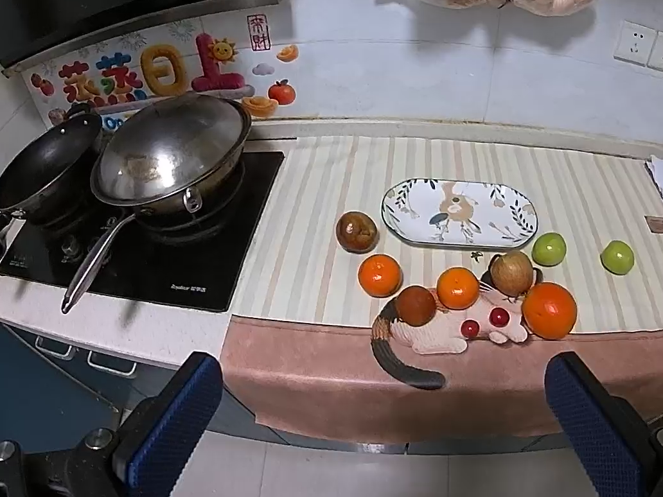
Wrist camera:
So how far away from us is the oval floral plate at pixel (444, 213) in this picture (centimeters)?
70.6 cm
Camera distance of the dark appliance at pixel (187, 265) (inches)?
25.1 in
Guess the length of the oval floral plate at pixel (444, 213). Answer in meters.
0.282 m
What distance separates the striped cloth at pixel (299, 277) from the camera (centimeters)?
62.7 cm
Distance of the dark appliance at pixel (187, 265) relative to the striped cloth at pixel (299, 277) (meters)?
0.209 m
